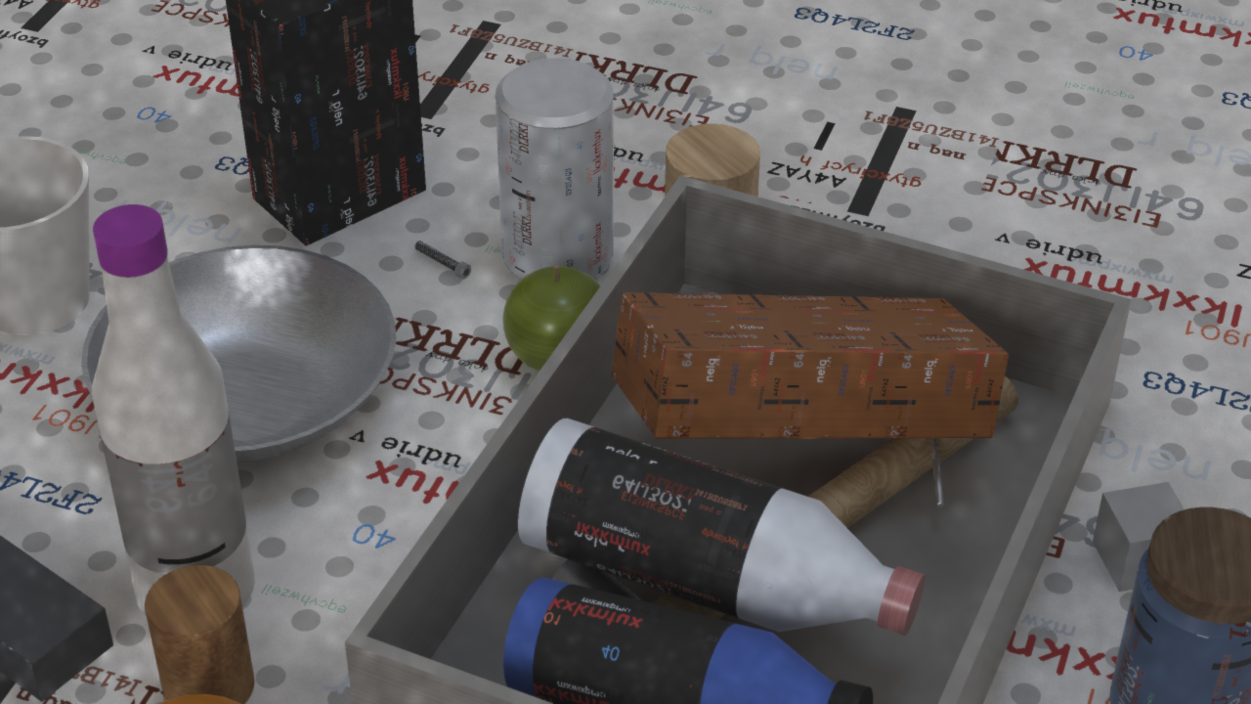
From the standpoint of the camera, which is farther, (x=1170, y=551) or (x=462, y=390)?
(x=462, y=390)

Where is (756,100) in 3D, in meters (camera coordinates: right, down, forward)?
(0.085, -0.164, 1.426)

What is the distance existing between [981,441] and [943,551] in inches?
3.41

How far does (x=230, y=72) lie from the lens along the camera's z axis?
1.447 meters

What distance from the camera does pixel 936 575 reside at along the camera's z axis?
111.0 cm

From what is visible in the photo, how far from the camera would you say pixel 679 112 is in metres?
1.415

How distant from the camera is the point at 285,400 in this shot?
3.951ft

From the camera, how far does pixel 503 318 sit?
1.212 m

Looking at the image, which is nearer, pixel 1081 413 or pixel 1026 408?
pixel 1081 413

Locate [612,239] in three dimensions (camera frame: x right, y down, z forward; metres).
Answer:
(-0.008, -0.066, 1.287)

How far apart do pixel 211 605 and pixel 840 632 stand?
30.6 centimetres

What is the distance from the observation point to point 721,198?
1229 mm

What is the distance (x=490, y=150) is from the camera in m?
1.384

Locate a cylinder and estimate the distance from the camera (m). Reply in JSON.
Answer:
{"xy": [199, 634], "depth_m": 1.002}

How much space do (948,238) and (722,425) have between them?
302mm

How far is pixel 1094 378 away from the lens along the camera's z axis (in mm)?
1114

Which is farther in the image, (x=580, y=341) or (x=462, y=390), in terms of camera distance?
(x=462, y=390)

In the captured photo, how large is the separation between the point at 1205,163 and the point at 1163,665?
0.482 meters
